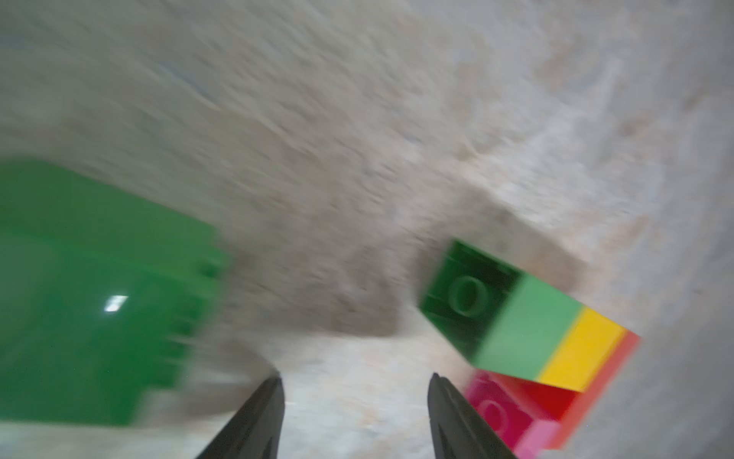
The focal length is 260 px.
The yellow brick at pixel [590, 341] and the green brick at pixel [508, 337] are 0.05 m apart.
A grasp on the green brick at pixel [508, 337] requires a jaw opening of about 0.03 m.
Judging by eye, the yellow brick at pixel [590, 341] is 0.10 m from the camera.
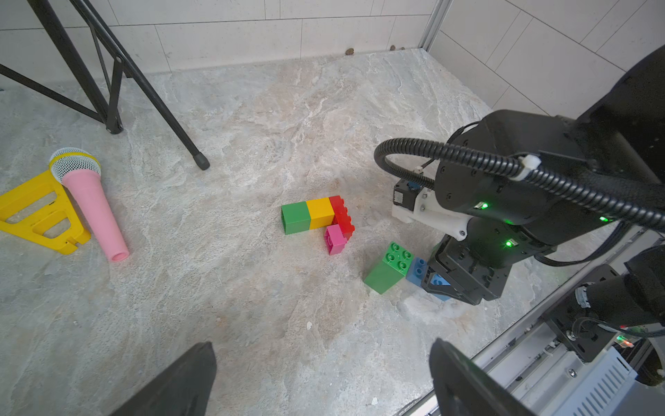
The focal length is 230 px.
The green brick at pixel [296, 218] and the yellow brick at pixel [319, 207] are 0.04 m apart.
Judging by eye, the green brick at pixel [296, 218] is 0.34 m from the camera.
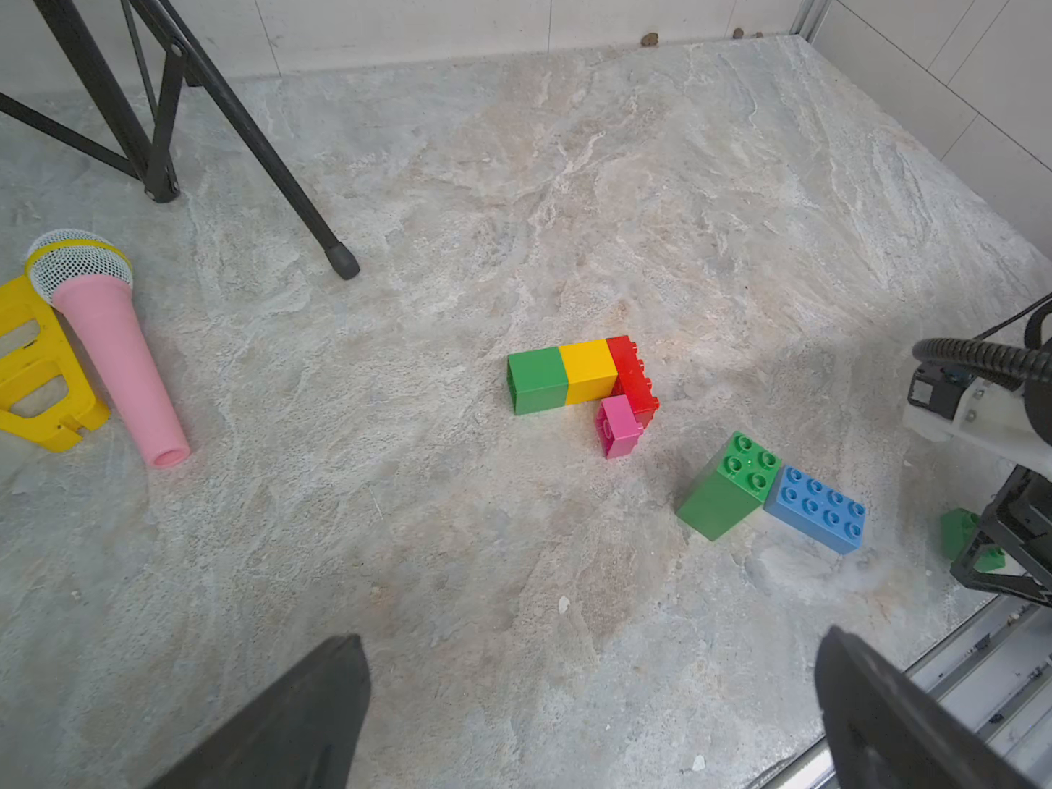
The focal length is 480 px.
The green end brick at pixel [731, 488] and the yellow brick at pixel [591, 370] are 0.13 m apart.
Judging by eye, the pink brick at pixel [620, 431] is 0.33 m from the camera.
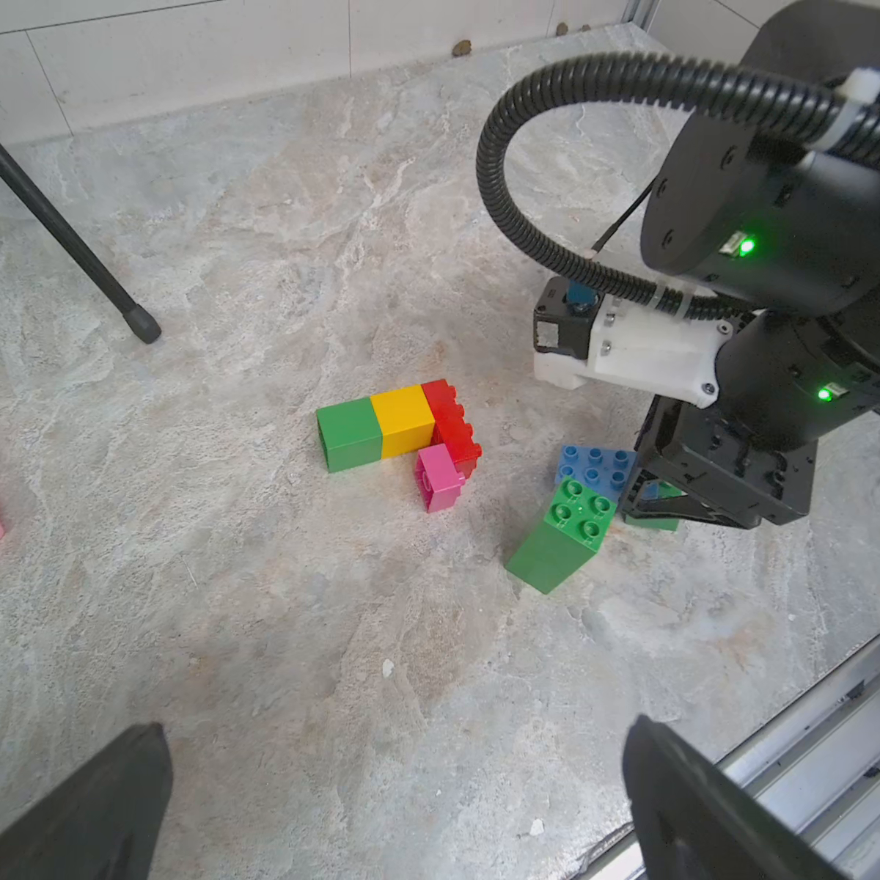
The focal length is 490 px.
The yellow brick at pixel [400, 408] and the green brick at pixel [352, 438] are 0.04 m apart.
Judging by eye, the green brick at pixel [352, 438] is 0.32 m from the camera.
